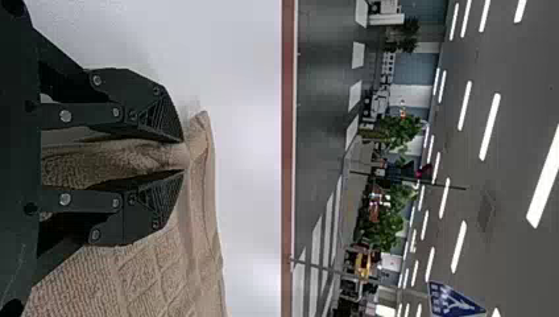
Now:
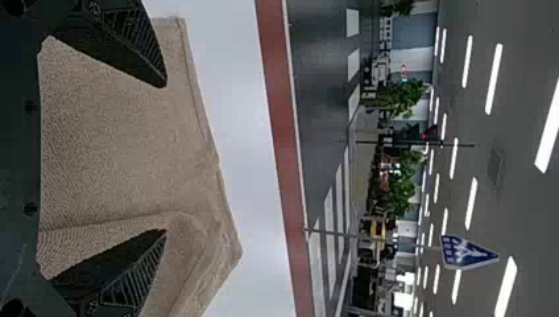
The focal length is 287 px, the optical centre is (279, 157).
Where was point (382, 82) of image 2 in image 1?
[381, 115]
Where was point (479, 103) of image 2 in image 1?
[473, 149]
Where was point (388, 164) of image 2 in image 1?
[378, 195]
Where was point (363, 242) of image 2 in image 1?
[347, 273]
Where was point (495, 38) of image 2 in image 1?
[494, 86]
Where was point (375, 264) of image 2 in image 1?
[356, 298]
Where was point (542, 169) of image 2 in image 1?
[533, 224]
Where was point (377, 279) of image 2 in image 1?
[358, 313]
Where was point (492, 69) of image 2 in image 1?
[489, 117]
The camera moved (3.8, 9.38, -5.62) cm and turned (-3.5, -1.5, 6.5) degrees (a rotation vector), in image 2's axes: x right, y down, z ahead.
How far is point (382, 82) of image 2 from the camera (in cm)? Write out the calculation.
Same point in image 1: (381, 115)
Lens distortion: small
Corrected for the turn = (381, 115) rotated by (3.5, 1.5, -6.5) degrees = (384, 84)
Disparity in x = 384 - 382 = 2 px, too small to triangulate
Depth ≈ 889.3 cm
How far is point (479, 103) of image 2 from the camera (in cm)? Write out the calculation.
Same point in image 1: (473, 149)
Lens distortion: small
Corrected for the turn = (473, 149) rotated by (3.5, 1.5, -6.5) degrees = (482, 108)
Disparity in y = 108 - 103 = 5 px, too small to triangulate
Depth ≈ 602.1 cm
